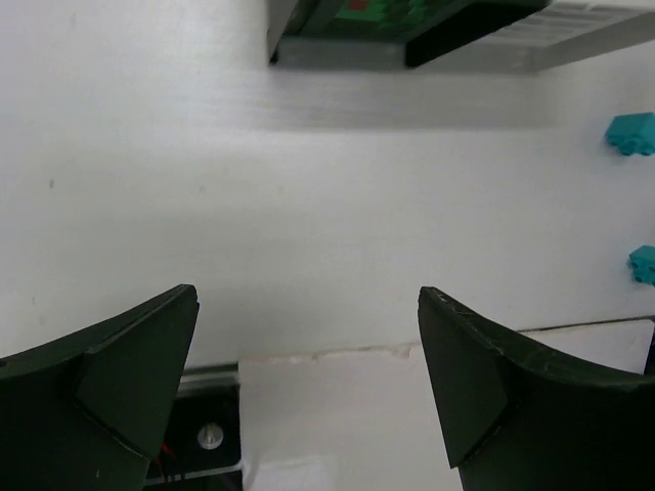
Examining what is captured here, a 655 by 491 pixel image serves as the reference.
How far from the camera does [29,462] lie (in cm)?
6.9

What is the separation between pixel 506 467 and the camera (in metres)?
0.079

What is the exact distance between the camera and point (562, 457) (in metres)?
0.063

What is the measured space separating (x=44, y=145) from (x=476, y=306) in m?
0.347

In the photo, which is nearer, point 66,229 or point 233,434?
point 66,229

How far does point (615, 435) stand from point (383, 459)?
1.144 feet

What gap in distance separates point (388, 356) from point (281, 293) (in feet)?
0.352

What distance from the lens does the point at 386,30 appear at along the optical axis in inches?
9.74

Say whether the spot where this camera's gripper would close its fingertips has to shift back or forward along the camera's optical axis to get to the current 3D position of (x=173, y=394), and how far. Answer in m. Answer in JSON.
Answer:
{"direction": "back", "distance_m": 0.020}

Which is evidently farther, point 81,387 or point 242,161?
point 242,161

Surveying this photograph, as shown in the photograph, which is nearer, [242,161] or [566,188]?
[242,161]

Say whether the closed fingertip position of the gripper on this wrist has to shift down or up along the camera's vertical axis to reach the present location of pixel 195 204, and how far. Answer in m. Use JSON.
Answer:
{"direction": "up", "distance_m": 0.048}

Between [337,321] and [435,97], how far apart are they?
0.620ft

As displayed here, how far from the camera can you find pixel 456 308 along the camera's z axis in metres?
0.118

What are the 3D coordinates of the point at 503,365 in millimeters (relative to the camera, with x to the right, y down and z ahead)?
(37, 23, 80)

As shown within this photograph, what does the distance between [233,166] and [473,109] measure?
189 mm

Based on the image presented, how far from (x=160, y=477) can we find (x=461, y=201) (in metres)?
0.323

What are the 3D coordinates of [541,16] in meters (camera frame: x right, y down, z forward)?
(0.110, -0.115, 0.197)

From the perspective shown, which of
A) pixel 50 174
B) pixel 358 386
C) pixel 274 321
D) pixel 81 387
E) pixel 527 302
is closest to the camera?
pixel 81 387

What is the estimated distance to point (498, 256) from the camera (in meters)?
0.346

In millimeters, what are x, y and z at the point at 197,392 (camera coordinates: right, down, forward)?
(-94, 109, 306)

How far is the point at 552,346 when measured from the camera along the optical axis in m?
0.375

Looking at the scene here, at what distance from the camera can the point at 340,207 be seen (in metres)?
0.304

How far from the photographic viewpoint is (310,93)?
0.281 meters

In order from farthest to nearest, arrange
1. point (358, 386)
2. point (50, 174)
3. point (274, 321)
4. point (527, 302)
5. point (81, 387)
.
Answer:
1. point (527, 302)
2. point (358, 386)
3. point (274, 321)
4. point (50, 174)
5. point (81, 387)

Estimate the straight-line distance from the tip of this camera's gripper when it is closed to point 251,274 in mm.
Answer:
157

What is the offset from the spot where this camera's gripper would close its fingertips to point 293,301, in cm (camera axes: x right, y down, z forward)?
(-1.5, 2.3, 16.2)
